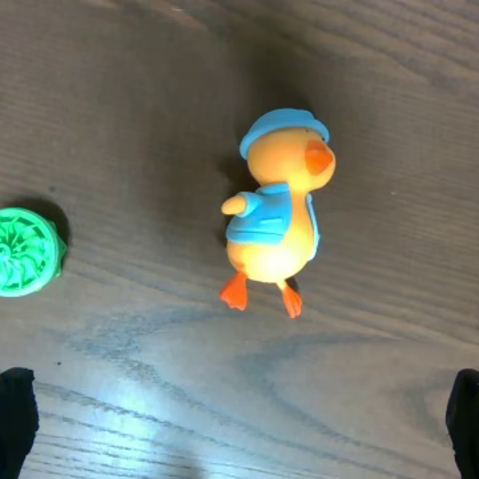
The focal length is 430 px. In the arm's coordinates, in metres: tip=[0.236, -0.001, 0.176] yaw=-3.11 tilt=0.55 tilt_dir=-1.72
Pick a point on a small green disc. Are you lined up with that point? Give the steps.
Small green disc: pixel (15, 245)
Going straight down, the gripper lands at: (201, 314)
Gap right in the picture ≈ -0.110 m
Gap up in the picture ≈ 0.041 m
Picture right, in the arm's axes = (cos(yaw), sin(yaw)) = (cos(-3.11), sin(-3.11)) = (-1.000, -0.032)
Picture up, in the arm's axes = (-sin(yaw), cos(yaw)) = (0.032, -1.000)
Move = gap right · picture right + gap up · picture up = -0.110 · (-1.000, -0.032) + 0.041 · (0.032, -1.000) = (0.111, -0.037) m
Target = tip + move = (0.236, -0.001) + (0.111, -0.037) = (0.347, -0.038) m
Distance to move = √(0.111² + (-0.037)²) = 0.117 m
Lined up (within 0.02 m)? 0.117 ≥ 0.02, so no
